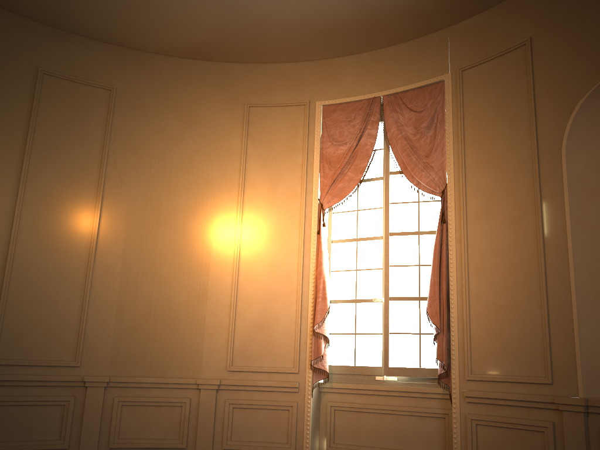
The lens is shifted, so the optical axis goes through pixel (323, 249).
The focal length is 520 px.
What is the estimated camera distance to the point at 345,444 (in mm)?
4870

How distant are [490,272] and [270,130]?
2714 mm

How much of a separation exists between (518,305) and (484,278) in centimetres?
37

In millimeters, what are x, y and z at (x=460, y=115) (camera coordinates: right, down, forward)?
(1234, -1207, 4705)

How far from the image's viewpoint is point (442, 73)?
194 inches

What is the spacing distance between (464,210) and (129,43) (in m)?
3.83

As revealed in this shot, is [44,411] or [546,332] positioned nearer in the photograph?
[546,332]

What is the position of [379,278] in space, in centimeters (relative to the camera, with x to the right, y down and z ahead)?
(55, 28, 507)

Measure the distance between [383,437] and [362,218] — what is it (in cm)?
211

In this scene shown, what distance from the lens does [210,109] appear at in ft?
18.3

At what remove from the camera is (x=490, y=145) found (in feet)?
14.7

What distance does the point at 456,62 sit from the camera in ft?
16.0

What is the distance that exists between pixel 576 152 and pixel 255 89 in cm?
331

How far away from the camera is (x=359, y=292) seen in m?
5.13

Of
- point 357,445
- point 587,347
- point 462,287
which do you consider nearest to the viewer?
point 587,347

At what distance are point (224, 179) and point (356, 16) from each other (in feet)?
6.74

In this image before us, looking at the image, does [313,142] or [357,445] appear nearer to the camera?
[357,445]

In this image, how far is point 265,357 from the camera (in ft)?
16.4

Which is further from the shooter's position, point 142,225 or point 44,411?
point 142,225

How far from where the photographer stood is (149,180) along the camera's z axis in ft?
17.4

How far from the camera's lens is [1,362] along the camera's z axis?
4.47m

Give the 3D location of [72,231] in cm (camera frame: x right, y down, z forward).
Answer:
(-239, -16, 495)

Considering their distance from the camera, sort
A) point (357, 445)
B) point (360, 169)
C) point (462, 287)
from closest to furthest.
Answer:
point (462, 287)
point (357, 445)
point (360, 169)
